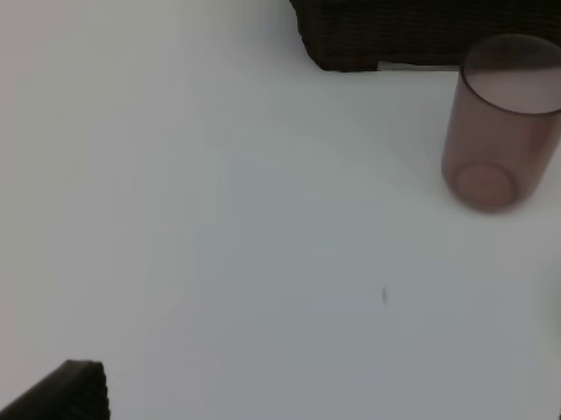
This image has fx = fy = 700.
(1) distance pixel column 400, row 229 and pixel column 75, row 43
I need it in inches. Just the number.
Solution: 11.5
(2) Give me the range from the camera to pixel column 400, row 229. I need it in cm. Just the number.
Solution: 43.1
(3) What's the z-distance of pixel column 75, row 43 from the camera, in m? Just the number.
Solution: 0.546
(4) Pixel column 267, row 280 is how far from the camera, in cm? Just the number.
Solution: 40.9
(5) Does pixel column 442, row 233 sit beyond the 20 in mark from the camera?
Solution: no
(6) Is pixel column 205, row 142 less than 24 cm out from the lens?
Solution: no
